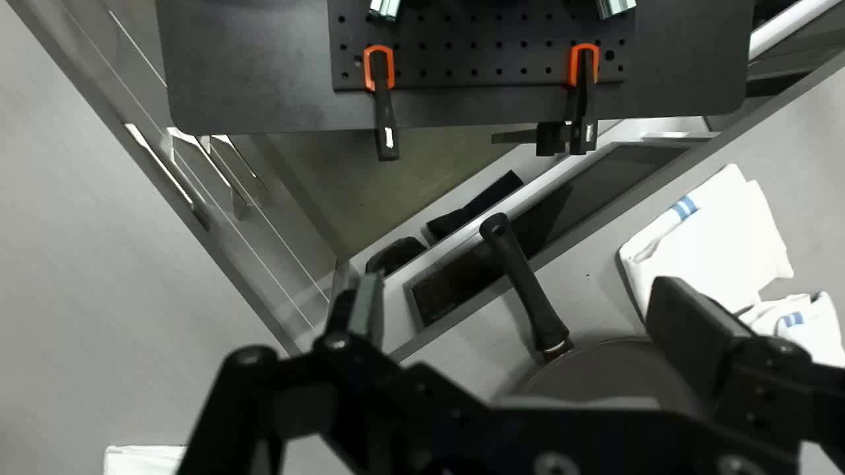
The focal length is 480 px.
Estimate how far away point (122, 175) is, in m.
0.515
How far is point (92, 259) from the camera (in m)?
0.529
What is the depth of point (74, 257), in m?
0.526
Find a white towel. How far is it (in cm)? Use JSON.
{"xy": [711, 243], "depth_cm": 58.9}
